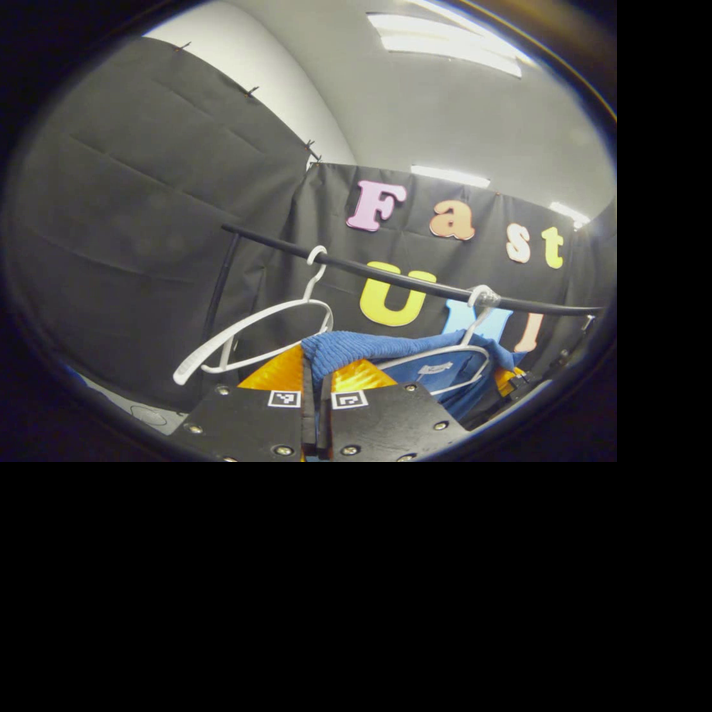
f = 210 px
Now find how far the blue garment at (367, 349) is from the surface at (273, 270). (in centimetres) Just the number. 105.9
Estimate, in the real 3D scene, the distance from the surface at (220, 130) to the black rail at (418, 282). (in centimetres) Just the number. 118.6
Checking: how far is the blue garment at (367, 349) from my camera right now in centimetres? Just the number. 11.2
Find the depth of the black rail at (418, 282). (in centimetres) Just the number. 24.7
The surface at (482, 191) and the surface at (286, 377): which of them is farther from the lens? surface at (482, 191)
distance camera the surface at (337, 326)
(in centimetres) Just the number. 95.4
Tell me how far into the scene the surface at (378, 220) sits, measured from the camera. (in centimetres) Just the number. 116.1
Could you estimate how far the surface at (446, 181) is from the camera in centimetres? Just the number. 111.1
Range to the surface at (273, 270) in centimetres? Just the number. 112.9
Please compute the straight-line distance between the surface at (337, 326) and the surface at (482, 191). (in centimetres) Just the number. 134.8
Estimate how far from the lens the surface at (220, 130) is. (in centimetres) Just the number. 93.8
